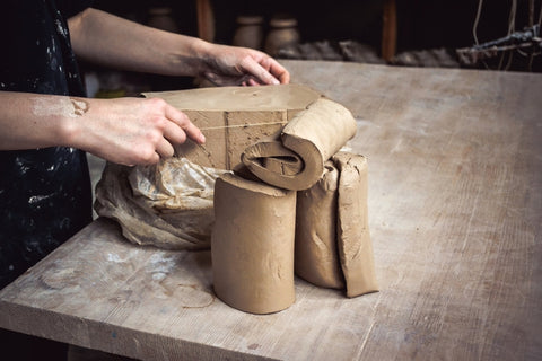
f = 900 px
the tall clay cylinder seen at (253, 245) maximum length (millimeters): 163
distance from the tall clay cylinder seen at (253, 245) to the rolled clay coil seen at (355, 225) (millimeters): 130
the rolled clay coil seen at (355, 225) measured length (millimeters): 177
width of the tall clay cylinder seen at (253, 245) in scene (millimeters): 99
further back: the lump of clay seen at (236, 119) or the tall clay cylinder seen at (253, 245): lump of clay
